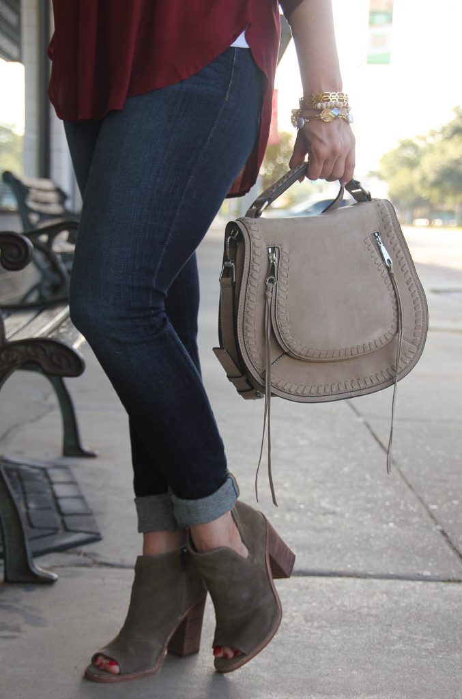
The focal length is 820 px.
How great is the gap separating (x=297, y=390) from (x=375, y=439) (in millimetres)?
2017

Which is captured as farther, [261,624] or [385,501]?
[385,501]

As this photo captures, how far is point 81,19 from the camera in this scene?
146cm

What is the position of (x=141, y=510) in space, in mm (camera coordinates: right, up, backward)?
(-176, -317, -1616)

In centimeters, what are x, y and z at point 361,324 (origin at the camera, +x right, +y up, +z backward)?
(24, 5, -148)

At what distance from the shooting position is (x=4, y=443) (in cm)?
309

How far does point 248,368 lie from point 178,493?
0.28 metres

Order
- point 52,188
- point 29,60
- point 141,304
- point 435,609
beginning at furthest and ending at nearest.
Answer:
1. point 29,60
2. point 52,188
3. point 435,609
4. point 141,304

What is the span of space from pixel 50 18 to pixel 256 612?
8.05m

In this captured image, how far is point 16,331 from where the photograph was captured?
2.96 metres

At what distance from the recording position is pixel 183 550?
1625 mm

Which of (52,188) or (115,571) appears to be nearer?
(115,571)

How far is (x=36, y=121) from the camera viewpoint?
8219 millimetres

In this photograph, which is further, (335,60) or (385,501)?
(385,501)

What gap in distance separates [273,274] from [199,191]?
19 cm

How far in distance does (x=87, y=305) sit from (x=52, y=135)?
7.67 m

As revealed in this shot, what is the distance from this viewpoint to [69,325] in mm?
3152

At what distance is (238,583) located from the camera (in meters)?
1.58

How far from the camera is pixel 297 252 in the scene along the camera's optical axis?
1459 mm

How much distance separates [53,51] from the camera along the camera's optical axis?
62.5 inches

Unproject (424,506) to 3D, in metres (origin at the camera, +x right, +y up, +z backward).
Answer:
(0.62, -0.50, -2.62)

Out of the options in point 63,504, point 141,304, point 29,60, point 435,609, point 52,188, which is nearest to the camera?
point 141,304

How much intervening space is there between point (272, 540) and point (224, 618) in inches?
7.6
